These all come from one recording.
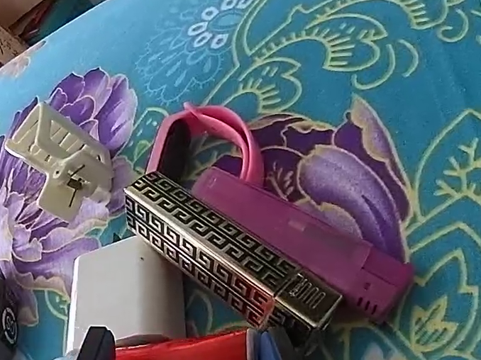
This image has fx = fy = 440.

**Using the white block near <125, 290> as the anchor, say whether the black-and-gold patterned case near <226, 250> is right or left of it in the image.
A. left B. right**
B

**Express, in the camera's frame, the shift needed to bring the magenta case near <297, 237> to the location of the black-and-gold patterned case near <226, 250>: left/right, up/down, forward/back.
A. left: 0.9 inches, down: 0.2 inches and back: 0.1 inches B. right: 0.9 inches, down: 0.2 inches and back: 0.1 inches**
A

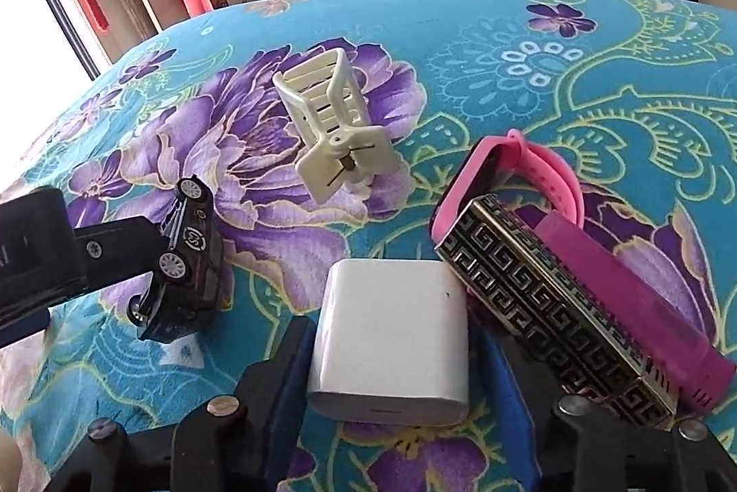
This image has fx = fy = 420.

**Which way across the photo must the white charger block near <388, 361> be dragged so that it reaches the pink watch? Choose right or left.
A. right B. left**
A

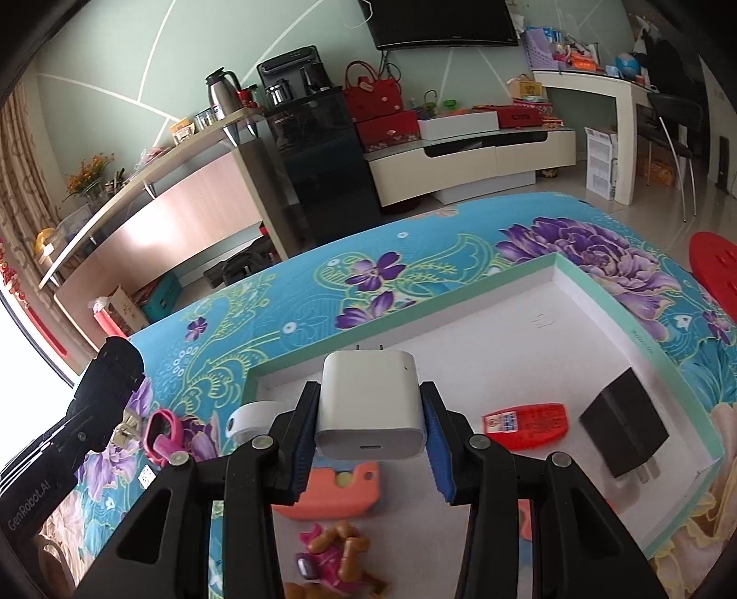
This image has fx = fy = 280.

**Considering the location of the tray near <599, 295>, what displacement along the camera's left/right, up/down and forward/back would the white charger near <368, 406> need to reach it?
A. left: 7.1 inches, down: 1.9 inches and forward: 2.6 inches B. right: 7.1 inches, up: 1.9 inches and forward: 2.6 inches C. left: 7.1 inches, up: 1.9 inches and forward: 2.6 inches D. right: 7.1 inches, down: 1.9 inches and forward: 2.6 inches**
B

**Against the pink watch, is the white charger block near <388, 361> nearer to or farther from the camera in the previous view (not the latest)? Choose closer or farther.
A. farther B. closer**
B

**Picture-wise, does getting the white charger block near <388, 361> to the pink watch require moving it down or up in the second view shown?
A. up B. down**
A

